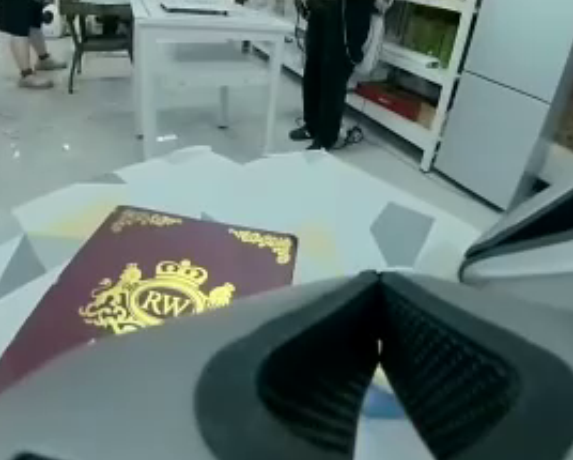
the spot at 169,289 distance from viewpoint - 22 centimeters
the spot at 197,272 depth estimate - 23 centimeters
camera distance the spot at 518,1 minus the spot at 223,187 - 57 centimeters
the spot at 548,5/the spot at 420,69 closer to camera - the spot at 548,5
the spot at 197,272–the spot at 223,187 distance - 17 centimeters
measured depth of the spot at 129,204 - 34 centimeters
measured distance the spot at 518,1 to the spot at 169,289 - 169 centimeters
